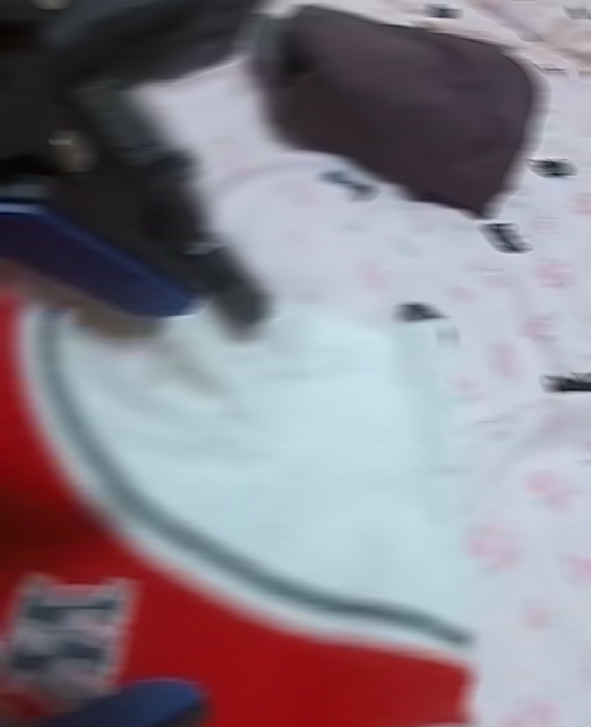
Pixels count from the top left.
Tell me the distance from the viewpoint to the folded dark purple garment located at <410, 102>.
Around 370 mm.
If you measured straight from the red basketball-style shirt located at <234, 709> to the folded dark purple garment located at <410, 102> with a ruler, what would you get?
Around 362 mm.
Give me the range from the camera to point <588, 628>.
Around 250 mm.
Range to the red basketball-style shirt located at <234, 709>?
Around 176 mm.
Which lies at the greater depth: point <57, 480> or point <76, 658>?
Point <57, 480>.
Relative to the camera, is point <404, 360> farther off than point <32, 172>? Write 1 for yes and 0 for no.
1
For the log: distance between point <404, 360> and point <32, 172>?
Around 247 mm.
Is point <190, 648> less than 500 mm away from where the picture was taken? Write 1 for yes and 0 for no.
1
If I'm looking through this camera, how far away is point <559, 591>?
Around 259 mm.
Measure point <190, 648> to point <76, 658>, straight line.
Around 40 mm.
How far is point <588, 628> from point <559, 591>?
Around 25 mm.
